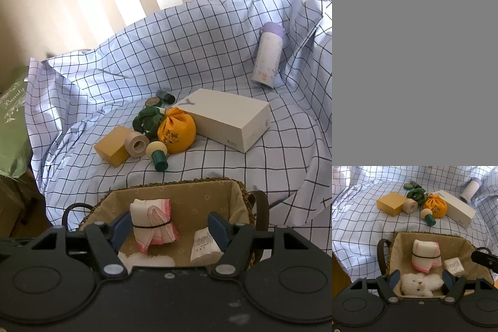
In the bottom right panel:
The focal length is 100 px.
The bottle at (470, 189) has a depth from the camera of 0.39 m.
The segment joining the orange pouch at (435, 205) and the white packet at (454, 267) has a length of 0.19 m.
